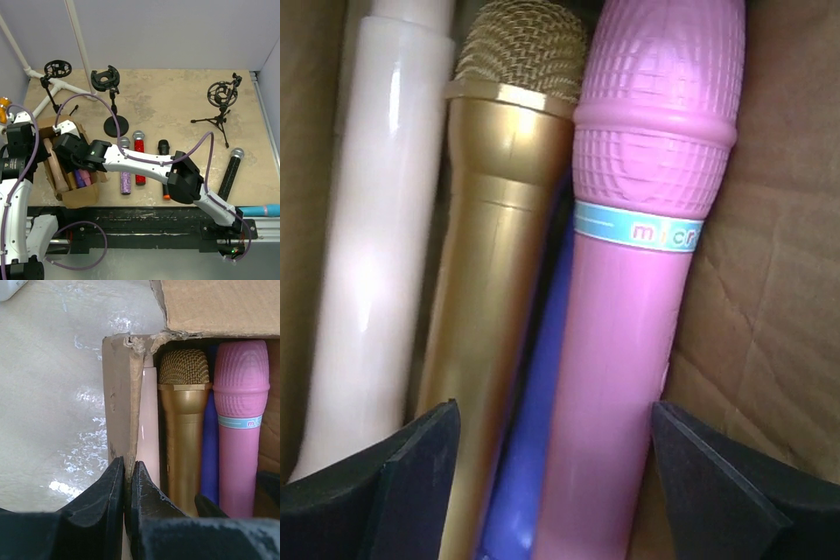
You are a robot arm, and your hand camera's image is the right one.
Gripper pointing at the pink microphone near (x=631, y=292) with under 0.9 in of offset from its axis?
nope
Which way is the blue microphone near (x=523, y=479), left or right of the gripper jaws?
left
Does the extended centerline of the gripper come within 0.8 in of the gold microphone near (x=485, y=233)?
nope
